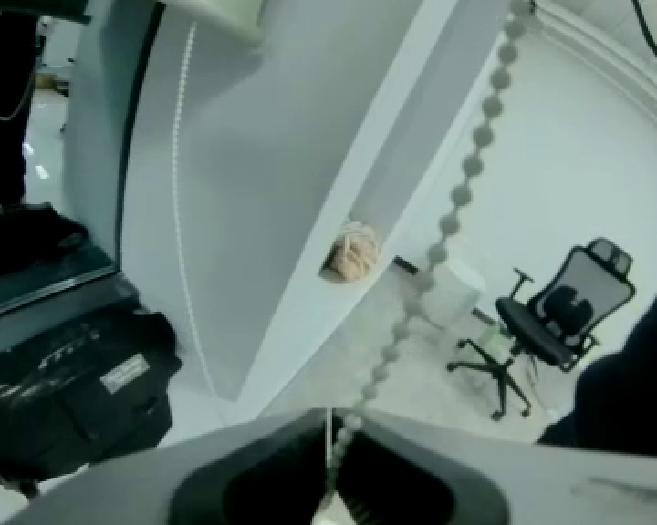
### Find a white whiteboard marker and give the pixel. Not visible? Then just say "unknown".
unknown

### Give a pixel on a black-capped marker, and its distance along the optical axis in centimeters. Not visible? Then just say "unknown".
unknown

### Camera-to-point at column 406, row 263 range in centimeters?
266 centimetres

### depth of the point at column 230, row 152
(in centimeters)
29 centimetres

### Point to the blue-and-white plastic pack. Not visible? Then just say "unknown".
unknown

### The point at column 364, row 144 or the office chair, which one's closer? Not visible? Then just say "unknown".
The point at column 364, row 144

